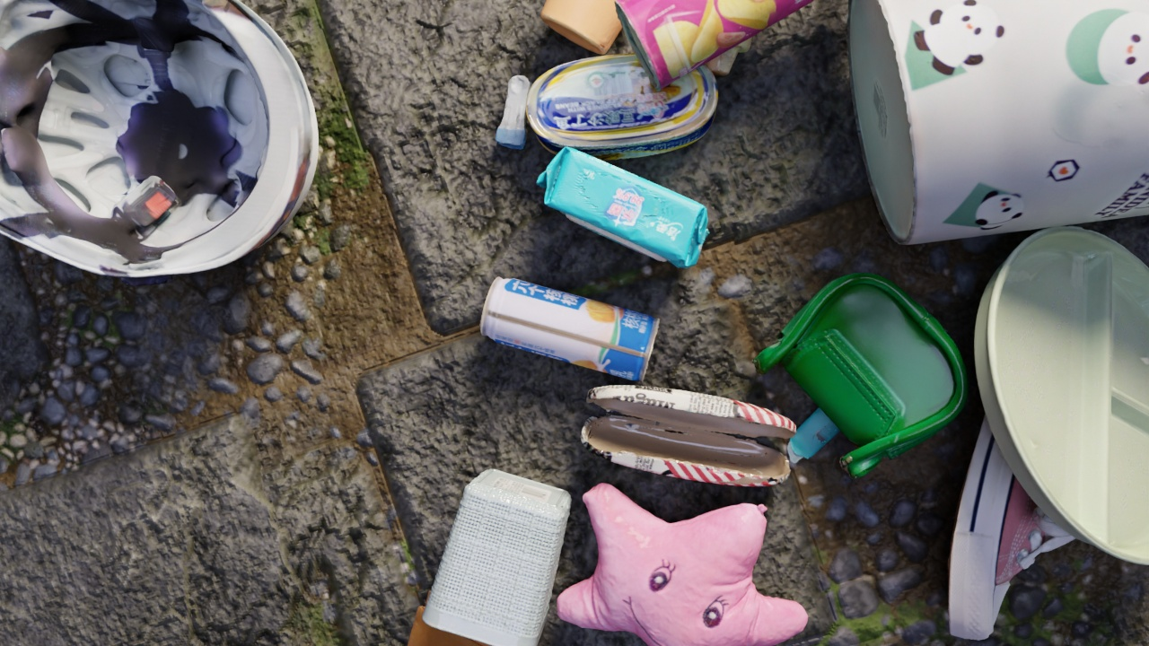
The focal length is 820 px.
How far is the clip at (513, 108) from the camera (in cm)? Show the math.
Opposite edges: (516, 75), (510, 148)
Physical size parallel to the image plane ≈ 6.0 cm
Size in pixels = √((516 - 510)² + (148 - 75)²) = 73 px
Depth = focal length · physical size / size in pixels = 820 · 6.0 / 73 = 67.4 cm
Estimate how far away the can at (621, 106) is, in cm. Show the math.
Opposite edges: (526, 106), (716, 106)
Physical size parallel to the image plane ≈ 14.9 cm
Size in pixels = 716 - 526 = 190 px
Depth = focal length · physical size / size in pixels = 820 · 14.9 / 190 = 64.3 cm
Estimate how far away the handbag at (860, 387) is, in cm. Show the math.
Opposite edges: (809, 300), (930, 436)
Physical size parallel to the image plane ≈ 13.5 cm
Size in pixels = √((930 - 809)² + (436 - 300)²) = 182 px
Depth = focal length · physical size / size in pixels = 820 · 13.5 / 182 = 60.8 cm
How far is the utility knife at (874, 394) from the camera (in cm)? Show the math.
Opposite edges: (816, 336), (816, 453)
Physical size parallel to the image plane ≈ 9.2 cm
Size in pixels = 453 - 336 = 117 px
Depth = focal length · physical size / size in pixels = 820 · 9.2 / 117 = 64.5 cm
